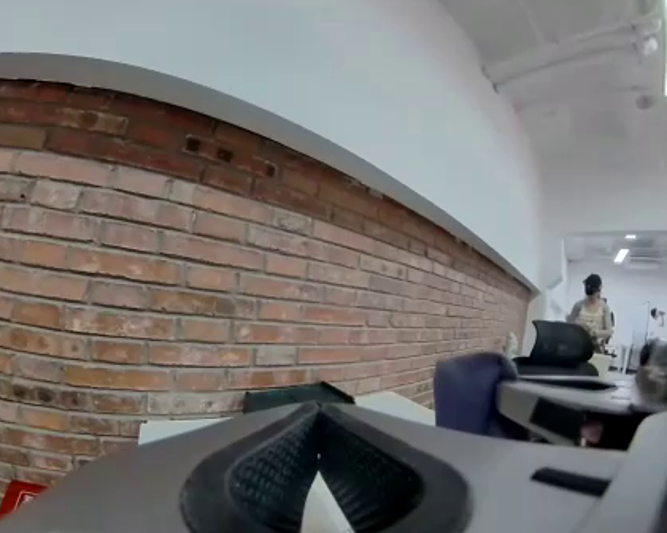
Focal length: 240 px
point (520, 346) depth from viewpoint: 2.129 meters
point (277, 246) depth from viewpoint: 0.589 meters
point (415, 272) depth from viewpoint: 0.927 meters
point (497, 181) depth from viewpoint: 1.222 meters
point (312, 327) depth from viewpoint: 0.642 meters
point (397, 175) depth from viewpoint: 0.655 meters
